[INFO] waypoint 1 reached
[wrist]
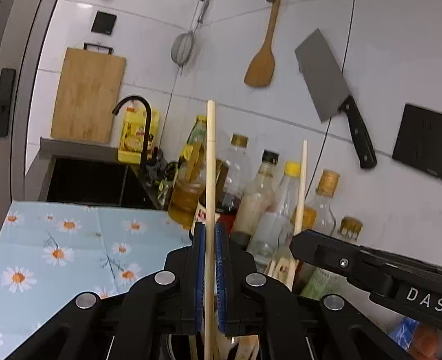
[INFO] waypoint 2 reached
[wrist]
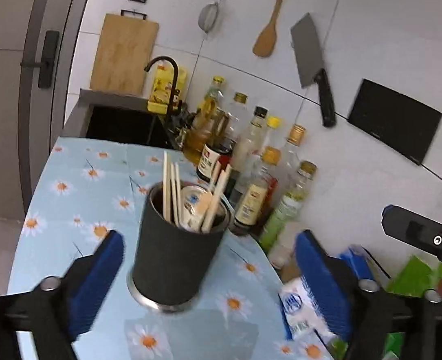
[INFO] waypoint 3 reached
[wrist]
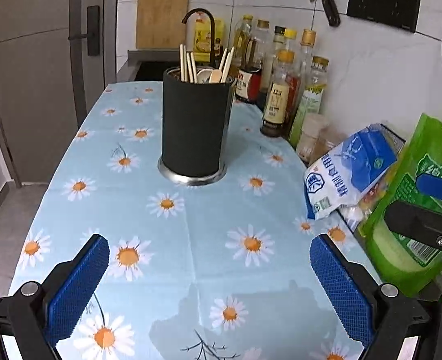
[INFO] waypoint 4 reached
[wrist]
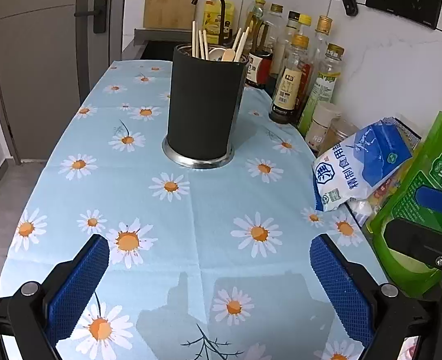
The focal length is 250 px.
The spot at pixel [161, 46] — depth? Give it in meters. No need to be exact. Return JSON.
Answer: {"answer_m": 1.07}
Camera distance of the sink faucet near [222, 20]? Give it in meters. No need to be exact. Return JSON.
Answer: {"answer_m": 0.98}
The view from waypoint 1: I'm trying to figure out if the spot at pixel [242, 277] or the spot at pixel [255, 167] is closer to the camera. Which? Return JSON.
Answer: {"answer": "spot at pixel [242, 277]"}
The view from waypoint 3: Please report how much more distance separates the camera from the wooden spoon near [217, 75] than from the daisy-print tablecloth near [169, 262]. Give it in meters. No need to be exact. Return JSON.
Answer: {"answer_m": 0.09}
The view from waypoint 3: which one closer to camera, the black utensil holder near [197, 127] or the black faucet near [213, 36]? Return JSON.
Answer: {"answer": "black utensil holder"}
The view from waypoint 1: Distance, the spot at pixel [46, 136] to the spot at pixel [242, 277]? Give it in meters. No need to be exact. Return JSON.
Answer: {"answer_m": 1.05}
